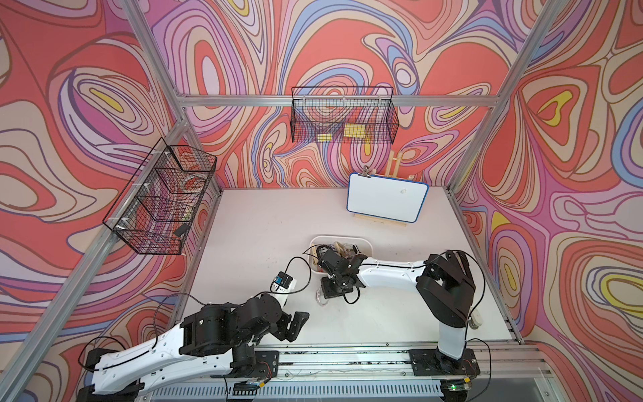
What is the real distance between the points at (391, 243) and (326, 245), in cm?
28.3
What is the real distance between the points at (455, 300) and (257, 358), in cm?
60.5
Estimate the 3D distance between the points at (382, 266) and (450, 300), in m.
0.166
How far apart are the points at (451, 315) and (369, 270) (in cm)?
20.1
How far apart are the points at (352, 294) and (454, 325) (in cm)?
42.6
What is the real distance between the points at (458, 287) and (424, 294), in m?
0.088
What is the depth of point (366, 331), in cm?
82.3
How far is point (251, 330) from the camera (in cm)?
49.3
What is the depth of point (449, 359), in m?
0.644
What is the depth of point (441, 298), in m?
0.477
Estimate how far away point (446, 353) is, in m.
0.634
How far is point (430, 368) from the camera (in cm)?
74.0
